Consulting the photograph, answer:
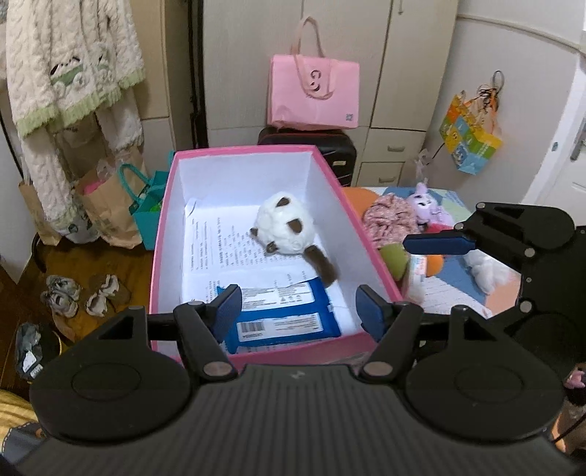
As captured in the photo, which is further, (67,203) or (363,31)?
(363,31)

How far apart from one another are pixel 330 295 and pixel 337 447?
30.5cm

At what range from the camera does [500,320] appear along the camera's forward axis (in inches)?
4.12

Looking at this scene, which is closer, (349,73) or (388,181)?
(349,73)

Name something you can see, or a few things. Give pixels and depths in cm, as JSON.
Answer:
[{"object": "floral cloth", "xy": [390, 220], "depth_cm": 40.4}, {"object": "purple plush", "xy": [425, 205], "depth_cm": 44.6}, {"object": "blue wipes pack", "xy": [284, 317], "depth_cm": 29.0}, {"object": "white plush cat", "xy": [288, 229], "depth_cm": 34.2}, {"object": "pink box", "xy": [366, 249], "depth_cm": 27.0}, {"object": "pink bag", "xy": [313, 93], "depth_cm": 87.9}]

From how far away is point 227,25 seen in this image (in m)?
0.738

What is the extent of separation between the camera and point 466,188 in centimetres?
100.0

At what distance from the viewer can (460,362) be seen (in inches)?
2.19

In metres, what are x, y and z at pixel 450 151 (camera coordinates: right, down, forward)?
(0.624, -0.303, 0.946)

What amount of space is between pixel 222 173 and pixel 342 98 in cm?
69.2

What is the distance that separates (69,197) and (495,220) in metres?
0.996

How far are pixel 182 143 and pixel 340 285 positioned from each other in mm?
1134

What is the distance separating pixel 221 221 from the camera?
1.357 ft

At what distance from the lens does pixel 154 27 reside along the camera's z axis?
73.5cm

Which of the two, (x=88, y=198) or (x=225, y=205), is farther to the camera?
(x=88, y=198)

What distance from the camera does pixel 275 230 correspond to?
34.5 centimetres

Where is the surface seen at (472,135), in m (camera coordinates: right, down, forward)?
(0.643, -0.331, 0.806)

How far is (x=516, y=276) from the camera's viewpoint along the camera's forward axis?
0.388 meters
